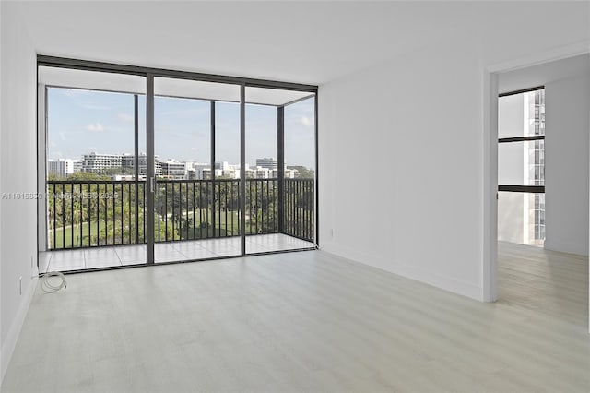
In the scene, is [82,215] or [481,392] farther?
[82,215]

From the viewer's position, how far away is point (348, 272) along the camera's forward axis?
488cm

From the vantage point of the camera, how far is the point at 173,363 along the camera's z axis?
101 inches

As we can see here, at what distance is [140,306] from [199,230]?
242 cm

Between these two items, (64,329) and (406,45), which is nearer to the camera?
(64,329)

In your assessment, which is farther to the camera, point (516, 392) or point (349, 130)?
point (349, 130)

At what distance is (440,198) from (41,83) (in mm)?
4617

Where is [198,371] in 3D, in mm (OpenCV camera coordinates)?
(-536, 972, 2447)

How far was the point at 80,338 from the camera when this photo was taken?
2945mm

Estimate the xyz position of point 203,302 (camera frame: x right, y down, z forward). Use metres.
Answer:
(-0.79, 0.90, 3.77)

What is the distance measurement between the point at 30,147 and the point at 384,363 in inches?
140

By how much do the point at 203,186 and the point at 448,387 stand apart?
4352 mm

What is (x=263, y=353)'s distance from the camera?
8.79 feet

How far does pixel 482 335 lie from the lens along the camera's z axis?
2.96 metres

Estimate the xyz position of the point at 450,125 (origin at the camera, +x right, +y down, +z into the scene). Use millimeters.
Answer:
(1455, -661, 4121)

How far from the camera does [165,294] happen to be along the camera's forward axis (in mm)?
4004

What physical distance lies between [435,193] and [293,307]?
1.83 metres

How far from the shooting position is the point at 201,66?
200 inches

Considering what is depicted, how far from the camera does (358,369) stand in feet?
8.04

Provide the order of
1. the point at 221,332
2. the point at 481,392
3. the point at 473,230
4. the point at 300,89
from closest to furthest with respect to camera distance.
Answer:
1. the point at 481,392
2. the point at 221,332
3. the point at 473,230
4. the point at 300,89

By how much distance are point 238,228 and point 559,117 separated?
4.75m

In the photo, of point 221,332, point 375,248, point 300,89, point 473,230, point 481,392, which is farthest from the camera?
point 300,89

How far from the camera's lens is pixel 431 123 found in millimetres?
4340
